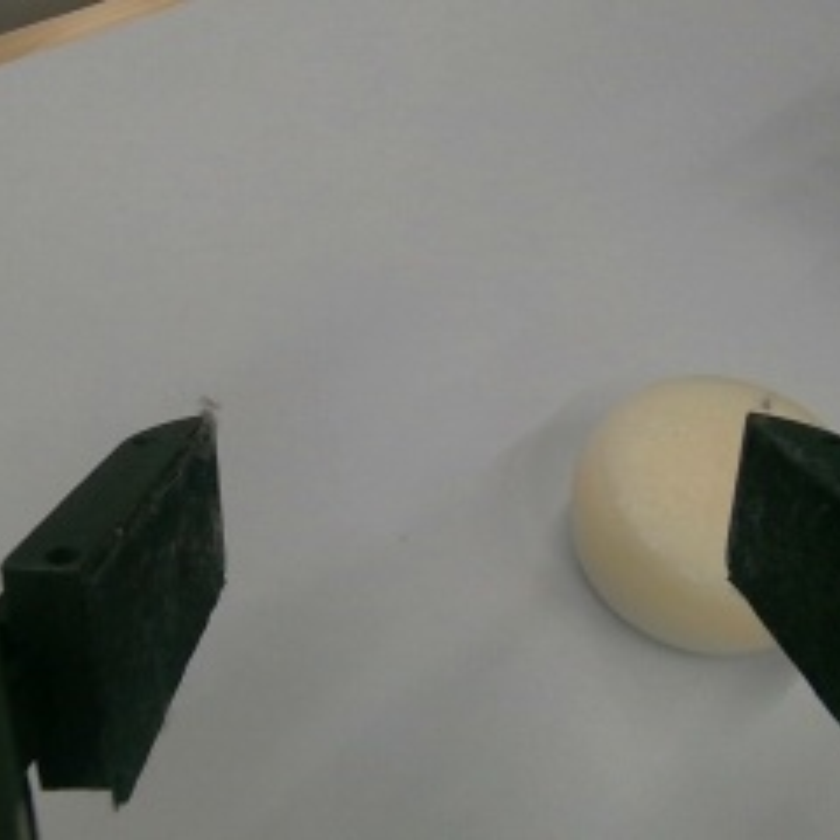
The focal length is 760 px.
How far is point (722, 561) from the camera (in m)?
0.163
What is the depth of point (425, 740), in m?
0.170
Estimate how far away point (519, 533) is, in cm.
20.3
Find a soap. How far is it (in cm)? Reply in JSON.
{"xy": [659, 463], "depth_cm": 17.5}
